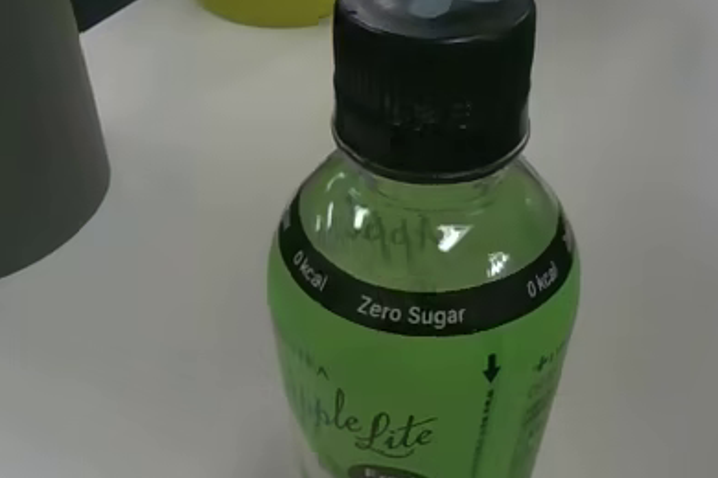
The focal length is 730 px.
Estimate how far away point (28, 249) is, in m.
0.363
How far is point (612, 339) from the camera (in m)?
0.336
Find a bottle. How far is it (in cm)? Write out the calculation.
Position in the image: (428, 390)
Edges: (268, 264), (568, 341)
Size in the image = √((568 − 268)² + (341 − 264)²) = 310 px
Actual size ≈ 5.9 cm
Distance from the camera = focal length × actual size / size in the image = 730 × 5.9 / 310 = 13.9 cm
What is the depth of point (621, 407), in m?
0.311
